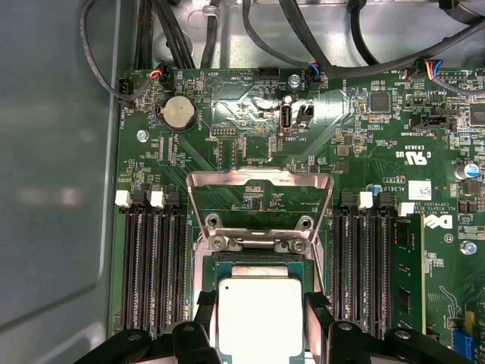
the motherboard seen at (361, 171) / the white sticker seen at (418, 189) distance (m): 0.035
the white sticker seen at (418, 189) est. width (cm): 1.3
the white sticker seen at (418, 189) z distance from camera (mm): 175
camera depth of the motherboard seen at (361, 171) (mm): 179
